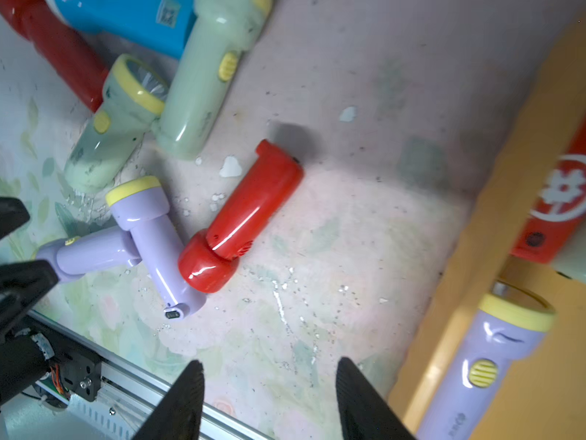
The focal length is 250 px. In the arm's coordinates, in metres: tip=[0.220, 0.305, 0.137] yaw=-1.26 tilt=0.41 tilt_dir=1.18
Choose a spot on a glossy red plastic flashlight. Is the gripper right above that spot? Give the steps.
Glossy red plastic flashlight: pixel (59, 43)
Going straight down, the gripper lands at: (309, 260)
Error right in the image ≈ -0.204 m
Error up in the image ≈ 0.162 m
Image right, in the arm's axes = (cos(yaw), sin(yaw)) = (cos(-1.26), sin(-1.26)) = (0.306, -0.952)
Image up, in the arm's axes = (-sin(yaw), cos(yaw)) = (0.952, 0.306)
Move = error right × image right + error up × image up = -0.204 × (0.306, -0.952) + 0.162 × (0.952, 0.306) = (0.092, 0.244) m
Target = tip + move = (0.220, 0.305) + (0.092, 0.244) = (0.312, 0.549) m
Length of the move = √(0.092² + 0.244²) = 0.261 m
Lined up (within 0.02 m)? 0.261 ≥ 0.02, so no
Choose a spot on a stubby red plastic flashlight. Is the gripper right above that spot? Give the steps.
Stubby red plastic flashlight: pixel (207, 263)
Going straight down, the gripper lands at: (309, 260)
Error right in the image ≈ -0.073 m
Error up in the image ≈ 0.002 m
Image right, in the arm's axes = (cos(yaw), sin(yaw)) = (cos(-1.26), sin(-1.26)) = (0.306, -0.952)
Image up, in the arm's axes = (-sin(yaw), cos(yaw)) = (0.952, 0.306)
Move = error right × image right + error up × image up = -0.073 × (0.306, -0.952) + 0.002 × (0.952, 0.306) = (-0.020, 0.070) m
Target = tip + move = (0.220, 0.305) + (-0.020, 0.070) = (0.200, 0.375) m
Length of the move = √((-0.020)² + 0.070²) = 0.073 m
Lined up (within 0.02 m)? 0.073 ≥ 0.02, so no
